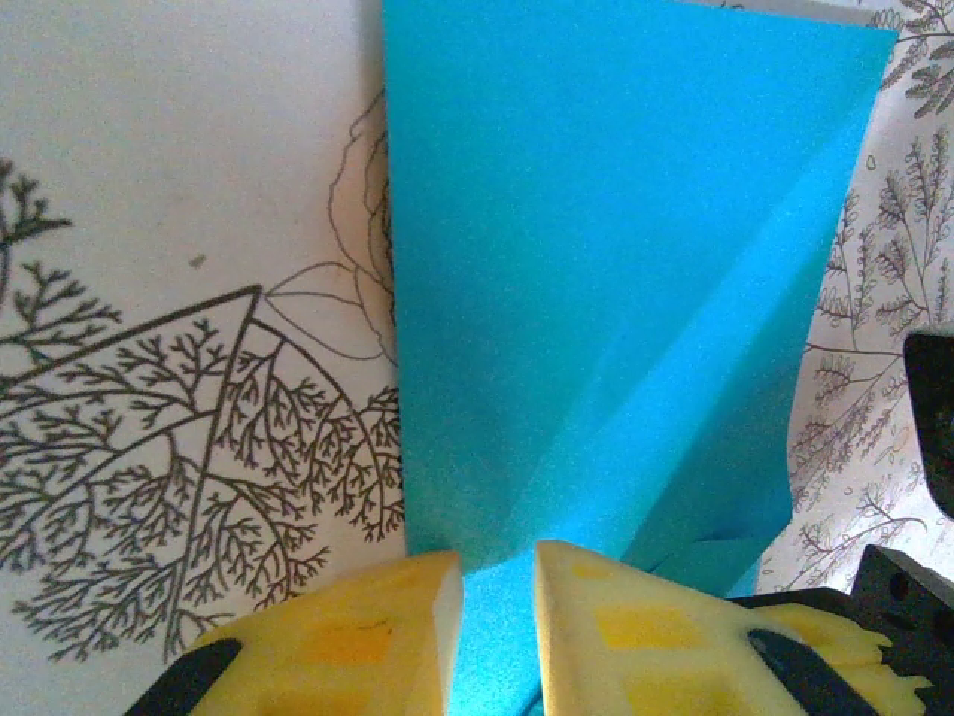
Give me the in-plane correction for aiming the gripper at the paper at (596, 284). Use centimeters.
1.5 cm to the right, then 4.4 cm up
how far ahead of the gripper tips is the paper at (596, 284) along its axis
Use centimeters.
approximately 1.4 cm
